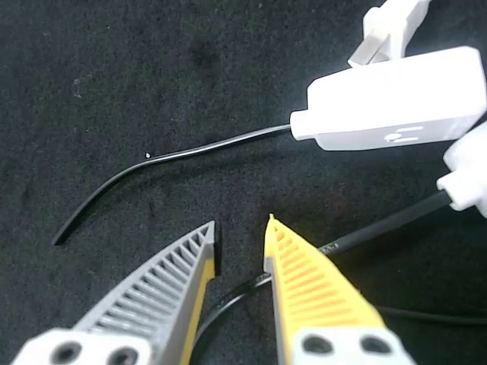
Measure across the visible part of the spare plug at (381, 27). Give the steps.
Actual size: about 1.8 cm
Edge pixels: (364, 18), (408, 42)
Size in pixels = sqrt((408 - 364)^2 + (42 - 18)^2) = 50 px
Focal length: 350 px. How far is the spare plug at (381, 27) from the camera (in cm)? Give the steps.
Distance from the camera = focal length * actual size / size in pixels = 350 * 1.8 / 50 = 12.6 cm
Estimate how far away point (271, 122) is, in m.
0.142
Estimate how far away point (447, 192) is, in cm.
11.2
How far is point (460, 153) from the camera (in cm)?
10.8
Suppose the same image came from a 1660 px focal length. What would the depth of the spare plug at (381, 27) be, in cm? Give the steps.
Distance from the camera = focal length * actual size / size in pixels = 1660 * 1.8 / 50 = 59.8 cm
